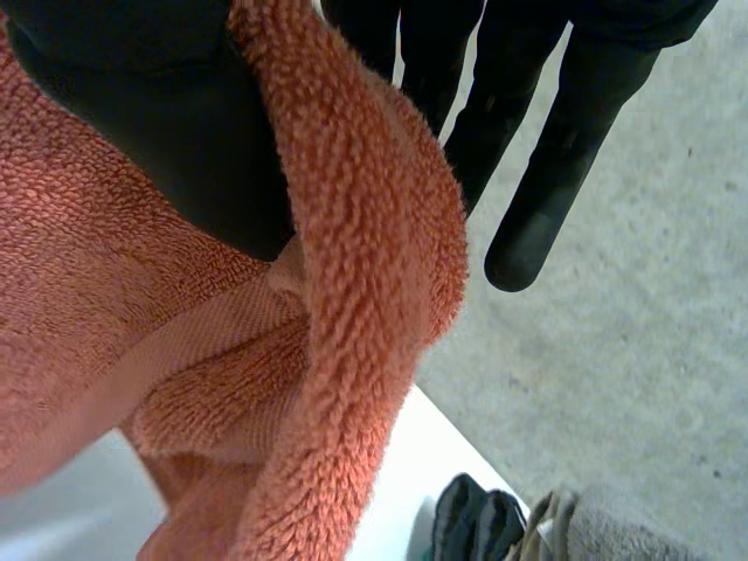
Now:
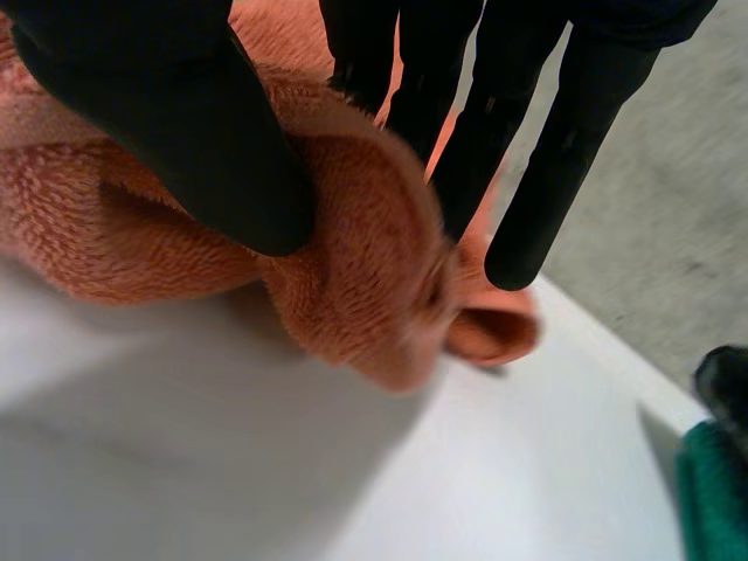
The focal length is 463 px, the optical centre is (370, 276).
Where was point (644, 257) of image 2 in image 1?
[479, 369]
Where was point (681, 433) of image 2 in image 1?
hidden
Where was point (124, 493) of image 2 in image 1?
out of view
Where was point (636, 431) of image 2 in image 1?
[408, 525]
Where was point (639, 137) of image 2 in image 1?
[481, 277]
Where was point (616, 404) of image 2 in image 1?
[403, 502]
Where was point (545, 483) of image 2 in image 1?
out of view
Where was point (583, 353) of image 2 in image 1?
[399, 455]
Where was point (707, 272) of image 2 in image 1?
[522, 387]
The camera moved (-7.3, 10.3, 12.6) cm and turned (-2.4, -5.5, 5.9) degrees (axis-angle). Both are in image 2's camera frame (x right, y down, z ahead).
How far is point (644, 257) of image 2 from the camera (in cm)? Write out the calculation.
Same point in image 1: (479, 369)
Lens distortion: small
With the camera's turn undone = (479, 369) rotated by (2.4, 5.5, -5.9) degrees = (534, 337)
Disparity in x = 534 - 644 = -110 px
Pixels from centre = 534 - 370 = 164 px
Depth = (focal length * move right - pixels from centre * move ahead) / disparity = (463 * (-7.3) - 164 * 12.6) / (-110) = (-3379.9 - 2066.4) / (-110) = -5446.3 / (-110) = 49.5 cm
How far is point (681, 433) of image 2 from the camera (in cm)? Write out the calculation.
Same point in image 1: hidden, so can't triangulate
Estimated depth ≈ 35.4 cm
